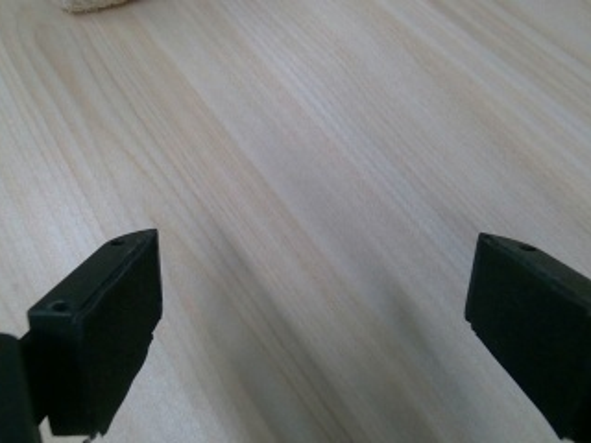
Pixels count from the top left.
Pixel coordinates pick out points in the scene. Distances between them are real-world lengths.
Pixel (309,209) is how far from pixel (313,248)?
About 1.3 cm.
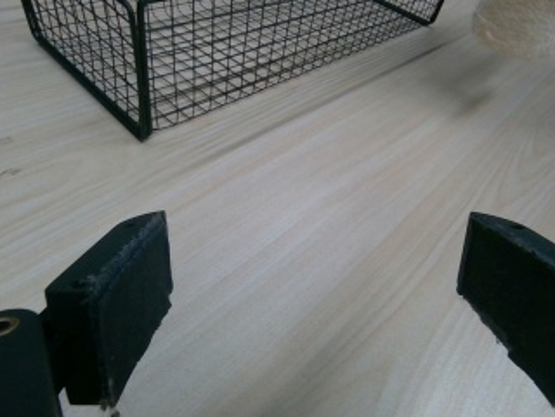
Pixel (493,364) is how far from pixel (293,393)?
About 9.4 cm.
